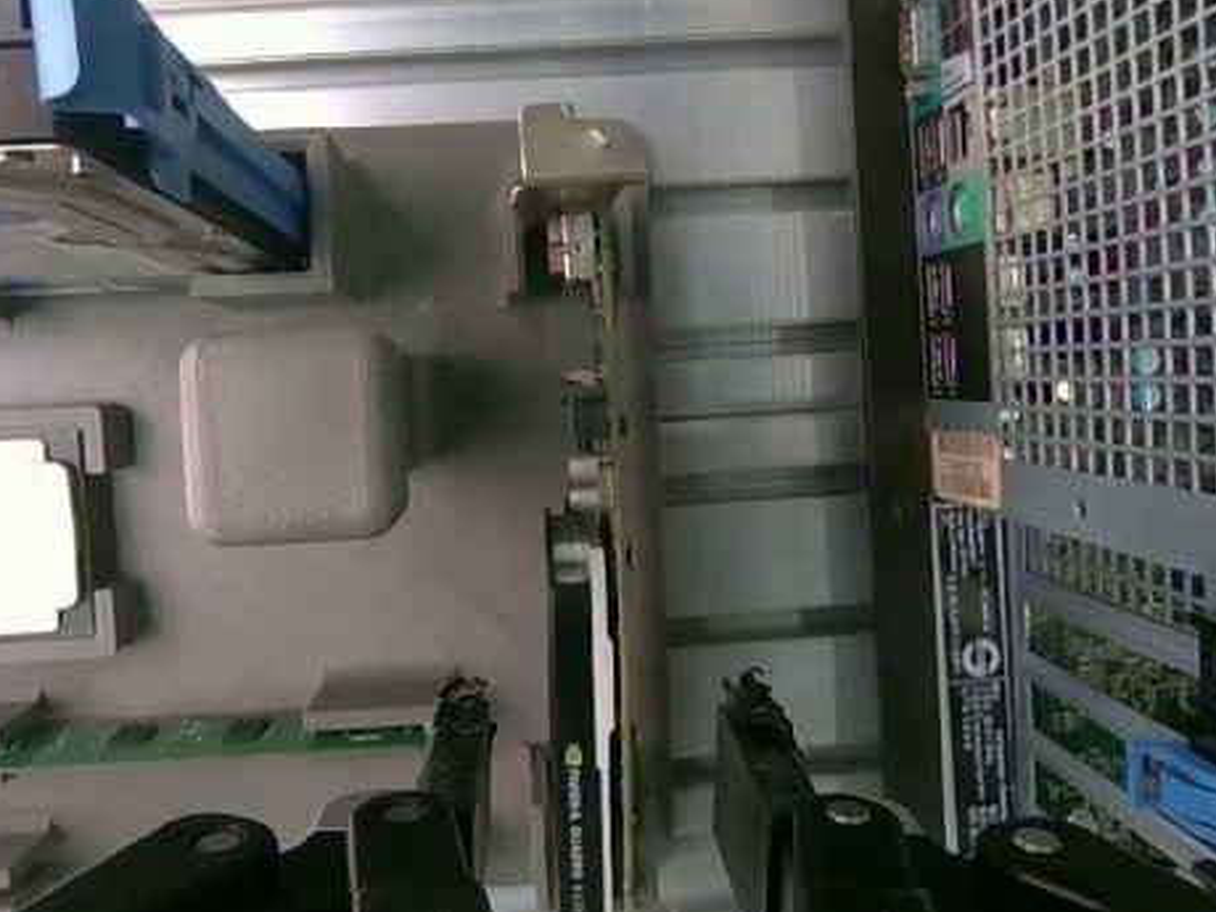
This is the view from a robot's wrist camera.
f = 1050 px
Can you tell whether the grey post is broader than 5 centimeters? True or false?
false

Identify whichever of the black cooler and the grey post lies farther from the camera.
The black cooler is deeper.

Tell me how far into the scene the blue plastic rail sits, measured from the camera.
13 centimeters, roughly.

